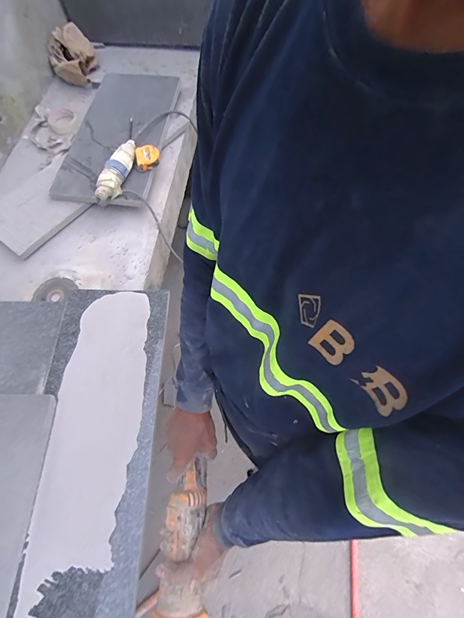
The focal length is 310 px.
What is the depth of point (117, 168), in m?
0.739
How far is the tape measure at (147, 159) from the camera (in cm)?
78.8
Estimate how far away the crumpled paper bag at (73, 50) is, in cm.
98.8
